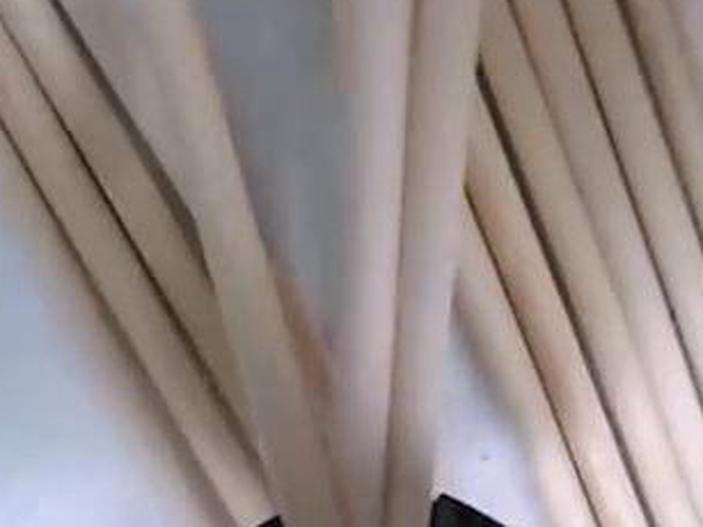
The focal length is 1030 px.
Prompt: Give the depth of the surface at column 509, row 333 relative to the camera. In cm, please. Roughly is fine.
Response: Depth: 13 cm.

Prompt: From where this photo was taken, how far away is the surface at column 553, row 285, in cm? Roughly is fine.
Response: It's about 13 cm away.

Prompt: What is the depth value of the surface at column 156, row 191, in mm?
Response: I'd say 125 mm.

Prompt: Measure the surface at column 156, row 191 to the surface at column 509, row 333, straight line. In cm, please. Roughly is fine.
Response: They're about 5 cm apart.

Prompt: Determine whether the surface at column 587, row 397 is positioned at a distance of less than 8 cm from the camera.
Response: no

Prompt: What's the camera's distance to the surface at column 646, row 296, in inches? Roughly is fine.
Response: It's about 5 in away.

